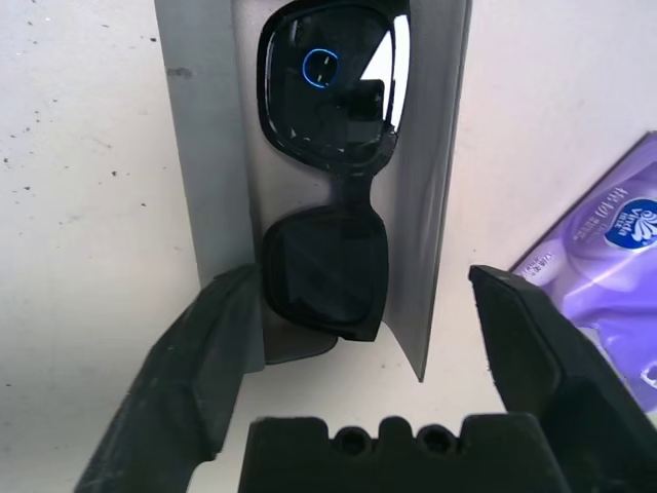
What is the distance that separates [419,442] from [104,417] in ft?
0.581

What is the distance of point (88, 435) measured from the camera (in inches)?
7.36

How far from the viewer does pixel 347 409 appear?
9.22 inches

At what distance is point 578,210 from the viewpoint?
216mm

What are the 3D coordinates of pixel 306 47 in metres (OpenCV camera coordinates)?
(-0.006, -0.066, 0.137)

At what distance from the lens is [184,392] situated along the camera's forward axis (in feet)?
0.243

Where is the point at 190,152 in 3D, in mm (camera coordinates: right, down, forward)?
(-42, -29, 129)

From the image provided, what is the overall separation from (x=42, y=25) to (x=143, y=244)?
0.077 m

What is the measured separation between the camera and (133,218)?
0.154 metres

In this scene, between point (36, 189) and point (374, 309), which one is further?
point (374, 309)

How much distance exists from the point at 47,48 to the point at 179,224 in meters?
0.070

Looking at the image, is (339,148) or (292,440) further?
(339,148)

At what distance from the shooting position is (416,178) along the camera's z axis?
0.502 ft

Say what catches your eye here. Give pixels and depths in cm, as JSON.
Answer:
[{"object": "black plastic sunglasses", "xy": [332, 210], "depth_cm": 16.4}]

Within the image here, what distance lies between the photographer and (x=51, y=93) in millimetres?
130

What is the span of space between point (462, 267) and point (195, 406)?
17.3 cm

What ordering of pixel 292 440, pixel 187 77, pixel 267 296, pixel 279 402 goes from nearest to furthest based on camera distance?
pixel 292 440
pixel 187 77
pixel 267 296
pixel 279 402

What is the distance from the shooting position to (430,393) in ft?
0.828
